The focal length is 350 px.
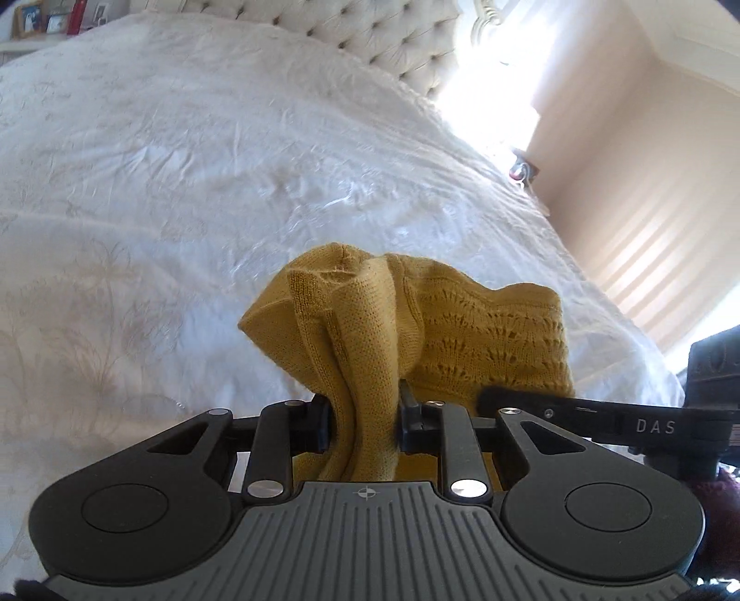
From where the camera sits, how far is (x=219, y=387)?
244mm

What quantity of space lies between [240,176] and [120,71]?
1.558ft

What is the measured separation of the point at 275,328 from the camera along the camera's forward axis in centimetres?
11.4

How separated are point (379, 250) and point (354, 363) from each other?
0.375 meters

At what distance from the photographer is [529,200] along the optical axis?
1.164 metres

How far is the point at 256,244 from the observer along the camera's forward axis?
0.355m

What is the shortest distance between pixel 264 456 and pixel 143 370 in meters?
0.201

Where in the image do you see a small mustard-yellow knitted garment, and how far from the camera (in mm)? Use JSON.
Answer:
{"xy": [370, 323], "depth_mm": 107}

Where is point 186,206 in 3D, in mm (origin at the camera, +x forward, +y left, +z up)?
(336, 203, 115)

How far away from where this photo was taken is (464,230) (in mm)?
691

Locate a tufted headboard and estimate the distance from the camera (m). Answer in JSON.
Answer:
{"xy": [361, 27], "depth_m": 1.091}

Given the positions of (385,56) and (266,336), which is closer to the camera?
(266,336)

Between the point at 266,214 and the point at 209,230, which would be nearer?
the point at 209,230

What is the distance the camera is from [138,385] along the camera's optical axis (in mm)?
206

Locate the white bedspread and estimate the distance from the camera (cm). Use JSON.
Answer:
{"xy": [162, 184], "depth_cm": 33.7}

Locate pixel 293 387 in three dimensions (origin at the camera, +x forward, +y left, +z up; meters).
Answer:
(0.278, 0.061, -0.066)

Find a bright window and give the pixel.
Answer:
(500, 83)

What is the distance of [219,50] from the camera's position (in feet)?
2.439

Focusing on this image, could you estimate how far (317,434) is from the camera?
0.311 feet

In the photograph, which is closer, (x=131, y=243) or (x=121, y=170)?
(x=131, y=243)

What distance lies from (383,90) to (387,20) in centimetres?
45.8
